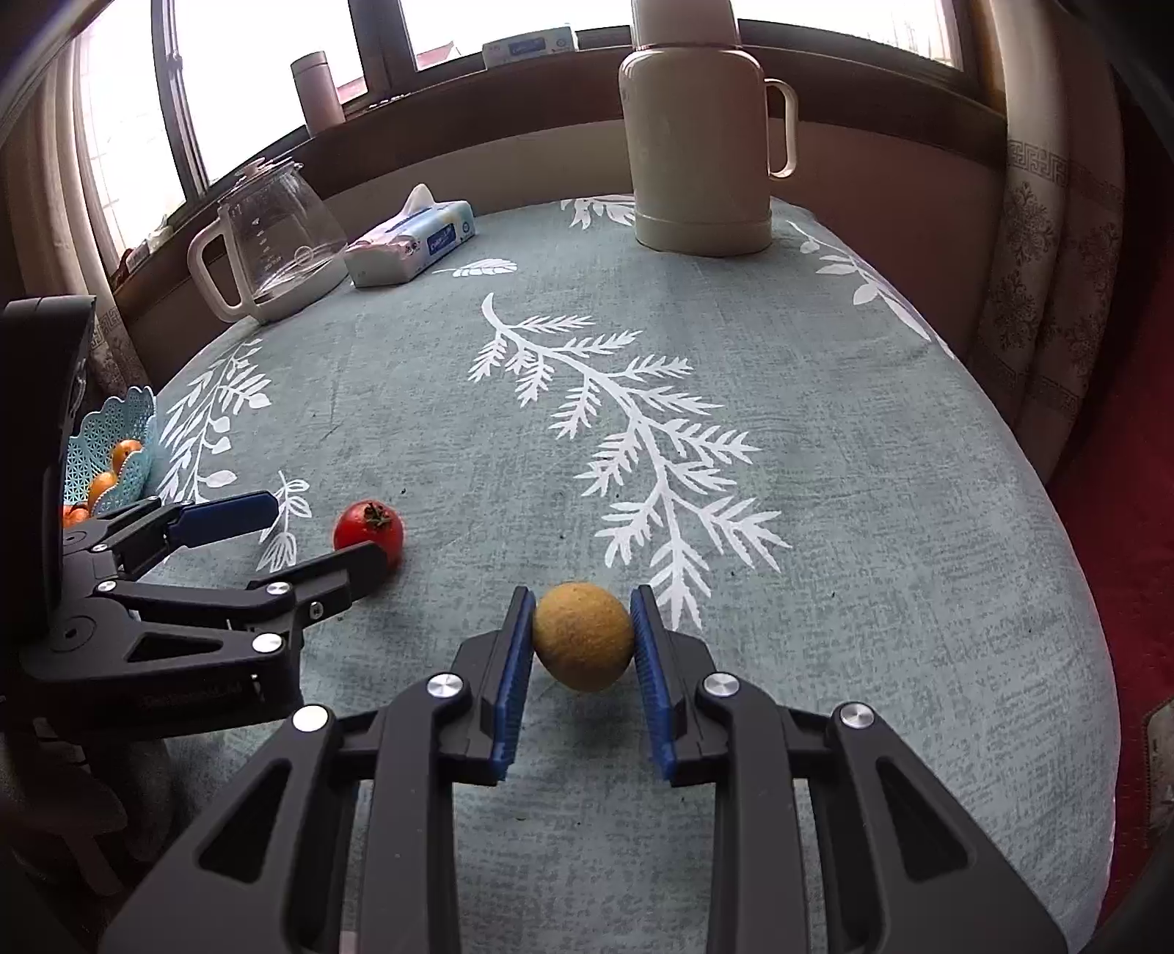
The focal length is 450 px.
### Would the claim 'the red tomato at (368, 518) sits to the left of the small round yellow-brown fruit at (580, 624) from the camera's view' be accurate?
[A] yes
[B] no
[A] yes

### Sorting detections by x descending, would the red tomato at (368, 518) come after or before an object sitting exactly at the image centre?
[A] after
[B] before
[A] after

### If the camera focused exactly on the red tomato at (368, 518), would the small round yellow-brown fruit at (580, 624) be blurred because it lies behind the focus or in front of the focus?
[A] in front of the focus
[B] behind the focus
[A] in front of the focus

